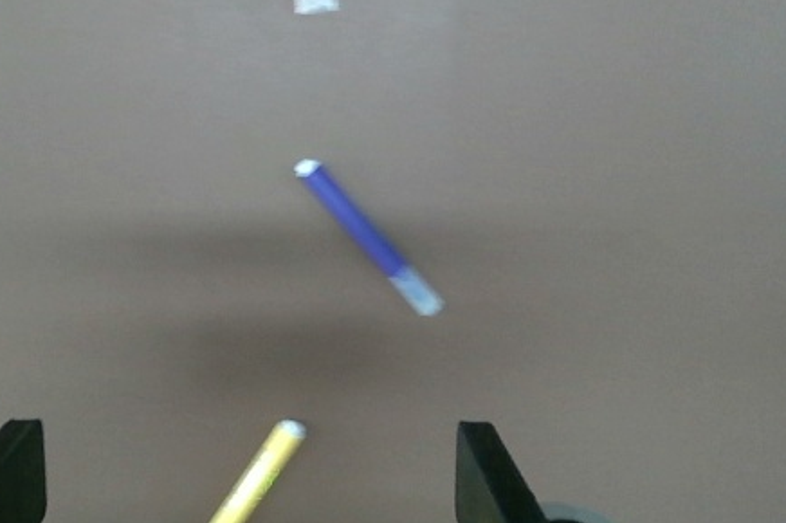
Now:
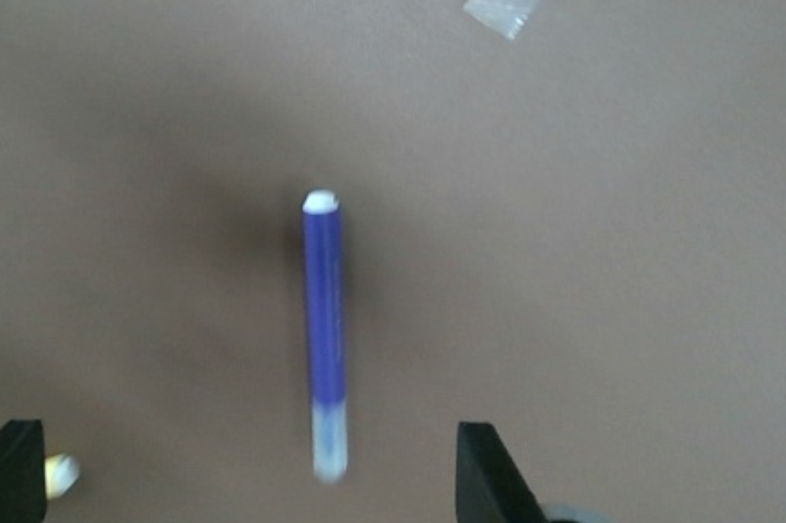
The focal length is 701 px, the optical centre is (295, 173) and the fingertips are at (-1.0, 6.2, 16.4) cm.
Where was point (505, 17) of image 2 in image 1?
[322, 1]
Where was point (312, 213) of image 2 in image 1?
[307, 176]
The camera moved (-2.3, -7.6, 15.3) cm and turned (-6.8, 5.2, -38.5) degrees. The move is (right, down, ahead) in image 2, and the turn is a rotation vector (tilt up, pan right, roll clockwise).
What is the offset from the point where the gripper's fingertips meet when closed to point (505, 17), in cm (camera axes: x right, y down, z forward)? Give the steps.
In image 1: (322, 1)
Lens distortion: small
Without the rotation = (322, 1) rotated by (6.8, -5.2, 38.5) degrees = (394, -47)
Shift in x = 394 - 505 = -111 px
Pixels from centre = 394 - 295 = 99 px
Depth = (focal length × move right - pixels from centre × move ahead) / shift = (701 × (-2.3) - 99 × 15.3) / (-111) = (-1612.3 - 1514.7) / (-111) = -3127 / (-111) = 28.2 cm
Right of the camera = (x - centre x) × depth / focal length = (505 - 295) × 28.2 / 701 = 8.4 cm
Down from the camera = (y - centre y) × depth / focal length = (17 - 173) × 28.2 / 701 = -6.3 cm
Offset = (right, down, depth) - fingertips = (8.4, -6.3, 28.2) - (-1.0, 6.2, 16.4) = (9.4, -12.5, 11.8) cm
If I closed now, would that point be between the fingertips? no
